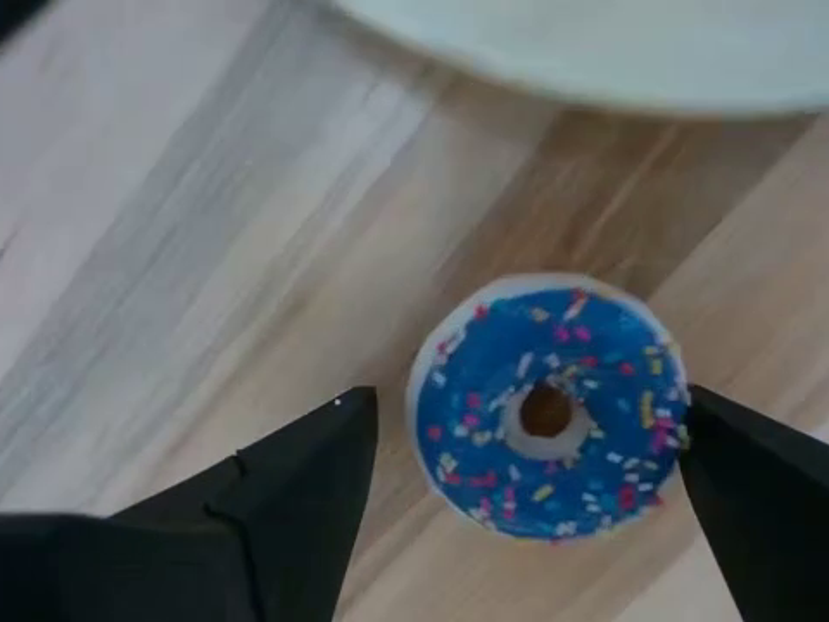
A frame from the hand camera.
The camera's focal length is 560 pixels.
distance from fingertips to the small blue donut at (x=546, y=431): 12 millimeters.
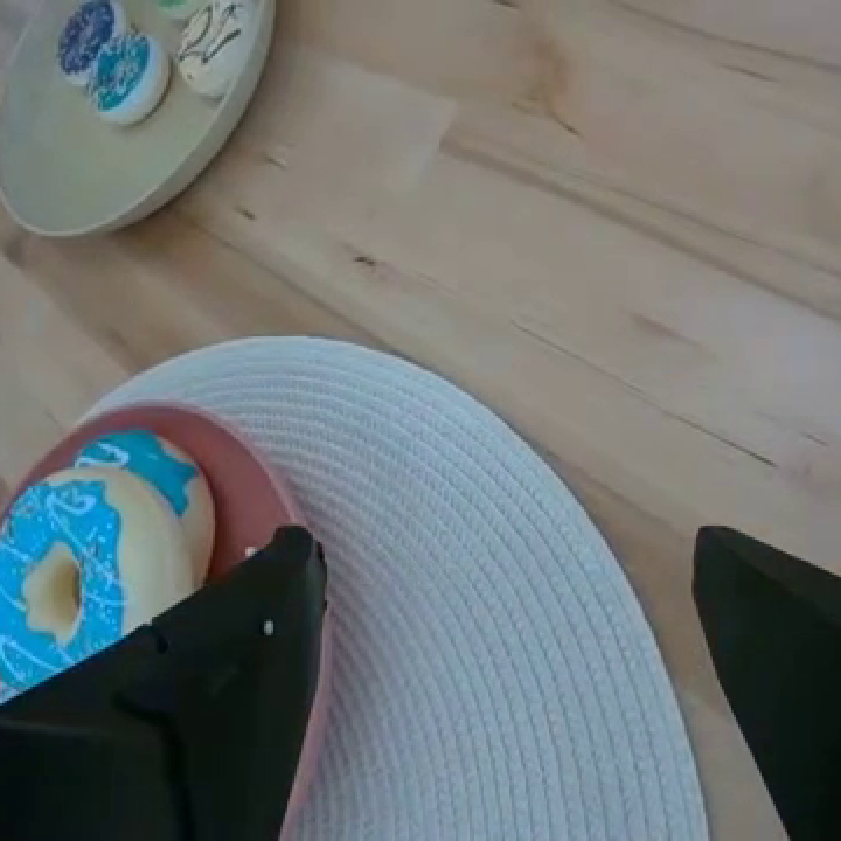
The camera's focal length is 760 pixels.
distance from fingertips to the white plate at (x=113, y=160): 376 millimeters.
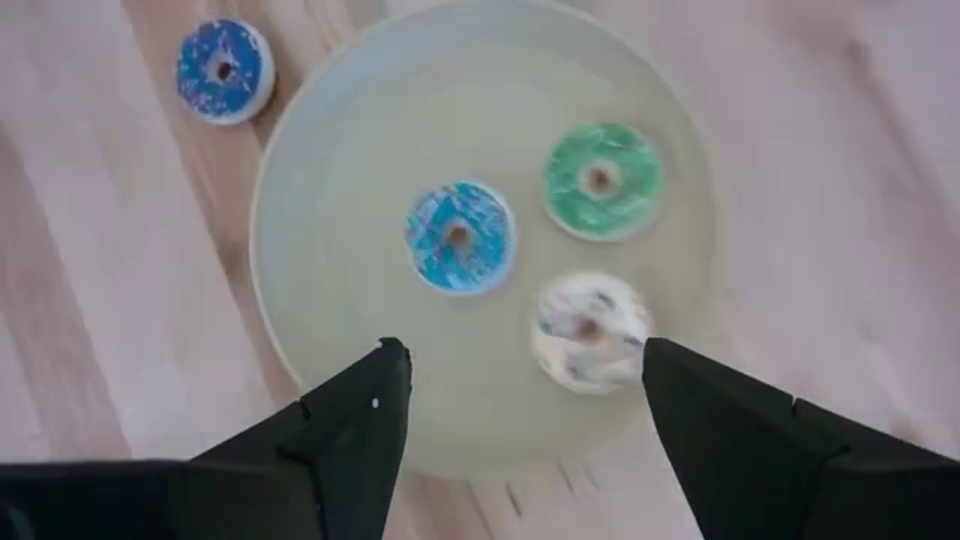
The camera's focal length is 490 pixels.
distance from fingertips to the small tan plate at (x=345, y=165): 155 millimeters.
